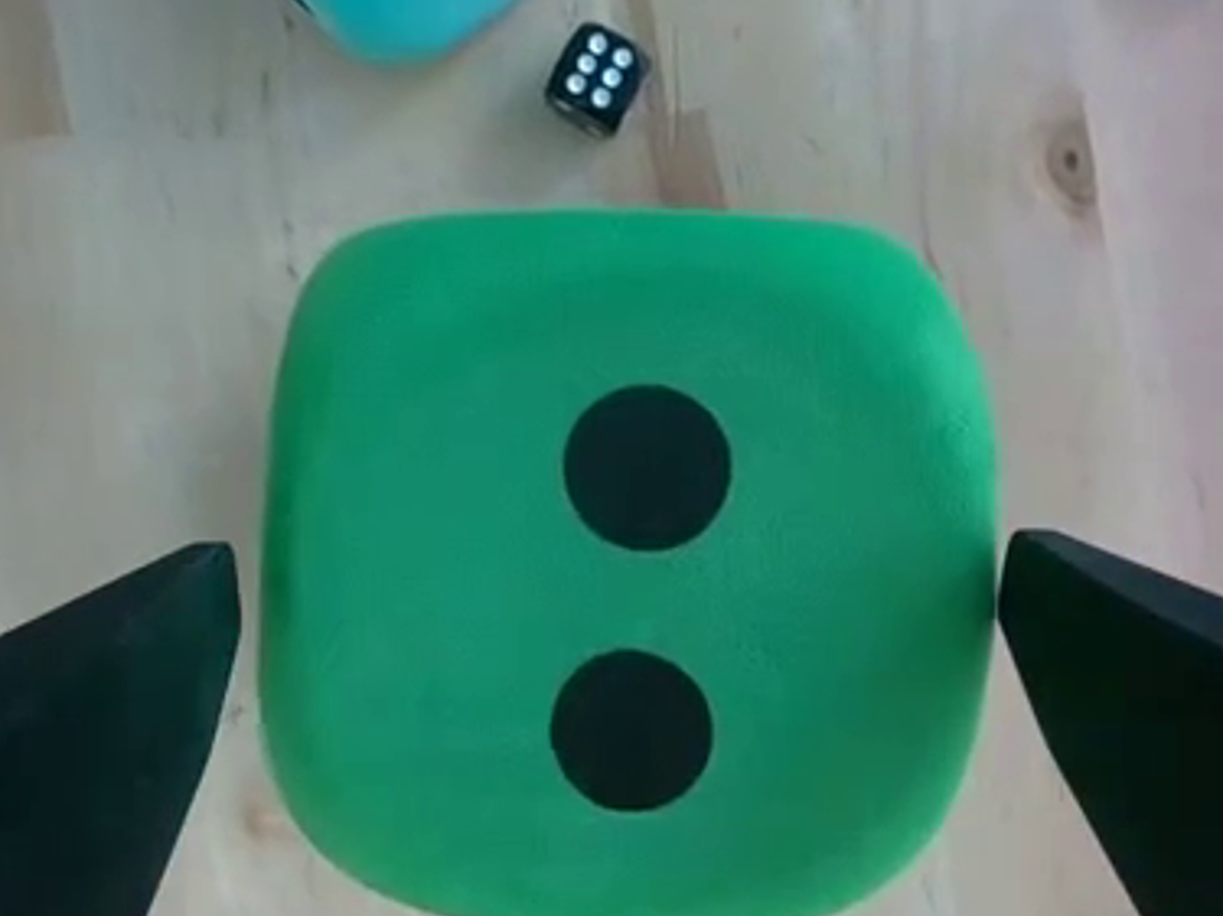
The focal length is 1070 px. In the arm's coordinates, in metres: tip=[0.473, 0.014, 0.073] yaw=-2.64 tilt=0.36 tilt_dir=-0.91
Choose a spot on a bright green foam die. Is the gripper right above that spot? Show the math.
Bright green foam die: pixel (624, 594)
Going straight down, the gripper lands at: (651, 601)
Gap right in the image ≈ -0.002 m
Gap up in the image ≈ 0.001 m
Image right, in the arm's axes = (cos(yaw), sin(yaw)) = (cos(-2.64), sin(-2.64)) = (-0.877, -0.481)
Image up, in the arm's axes = (-sin(yaw), cos(yaw)) = (0.481, -0.877)
Move = gap right * image right + gap up * image up = -0.002 * (-0.877, -0.481) + 0.001 * (0.481, -0.877) = (0.002, 0.000) m
New position = tip + move = (0.473, 0.014) + (0.002, 0.000) = (0.475, 0.014) m
Distance to move = sqrt(0.002^2 + 0.000^2) = 0.002 m
Lined up (within 0.02 m)? 0.002 < 0.02, so yes
